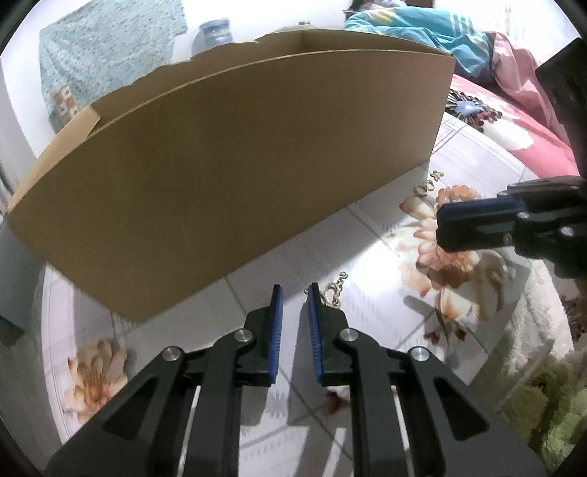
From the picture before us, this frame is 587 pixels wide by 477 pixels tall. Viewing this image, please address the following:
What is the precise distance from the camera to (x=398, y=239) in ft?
0.492

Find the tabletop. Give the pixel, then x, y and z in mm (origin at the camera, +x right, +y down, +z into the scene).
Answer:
(369, 236), at (52, -1, 153)

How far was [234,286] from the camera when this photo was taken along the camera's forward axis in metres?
0.140

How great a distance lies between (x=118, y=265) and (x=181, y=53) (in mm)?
2163

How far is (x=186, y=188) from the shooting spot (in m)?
0.086

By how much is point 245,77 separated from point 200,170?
40 mm

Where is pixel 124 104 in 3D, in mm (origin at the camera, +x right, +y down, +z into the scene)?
(-193, -151, 178)

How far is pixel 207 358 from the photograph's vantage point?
0.222 feet

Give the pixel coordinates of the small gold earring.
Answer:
[333,291]

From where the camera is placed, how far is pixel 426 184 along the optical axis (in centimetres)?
18.0

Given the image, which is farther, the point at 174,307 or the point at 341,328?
the point at 174,307

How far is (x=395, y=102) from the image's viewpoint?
113 mm

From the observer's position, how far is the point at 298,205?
136 millimetres

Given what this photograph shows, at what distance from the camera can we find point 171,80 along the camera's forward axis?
19.4cm

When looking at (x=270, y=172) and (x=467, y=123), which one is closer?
(x=270, y=172)

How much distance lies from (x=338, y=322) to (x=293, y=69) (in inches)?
4.00

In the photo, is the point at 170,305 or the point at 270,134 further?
the point at 170,305

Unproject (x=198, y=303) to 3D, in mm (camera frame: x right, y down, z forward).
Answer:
(-60, 41, 134)

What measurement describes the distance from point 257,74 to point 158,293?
0.406ft
